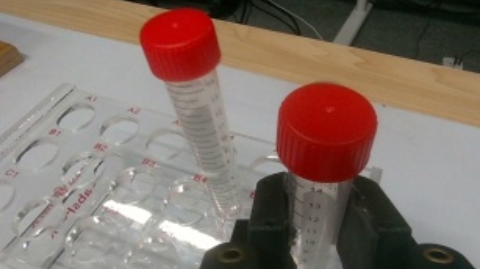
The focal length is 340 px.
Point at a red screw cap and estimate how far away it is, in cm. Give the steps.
Location: (329, 122)
Edge pixels: (312, 180), (336, 84)
Apparent size = √((336 − 312)² + (180 − 84)²) = 99 px
True size ≈ 2.0 cm
Depth = focal length × true size / apparent size = 340 × 2.0 / 99 = 6.9 cm
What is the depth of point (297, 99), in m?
0.067
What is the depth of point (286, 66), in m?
0.321
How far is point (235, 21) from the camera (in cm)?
150.8
